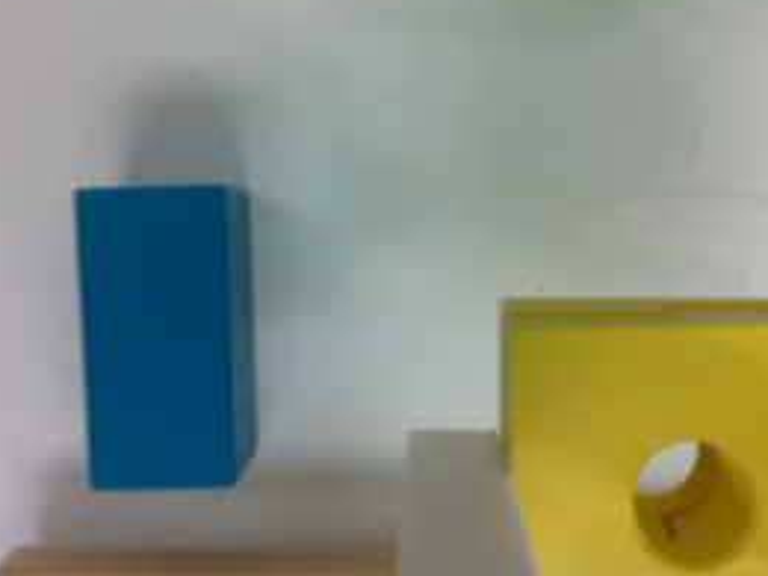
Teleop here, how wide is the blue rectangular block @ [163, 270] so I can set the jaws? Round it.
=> 3 cm
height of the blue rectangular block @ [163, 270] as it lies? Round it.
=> 3 cm
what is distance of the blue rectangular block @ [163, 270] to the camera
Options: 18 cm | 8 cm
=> 18 cm
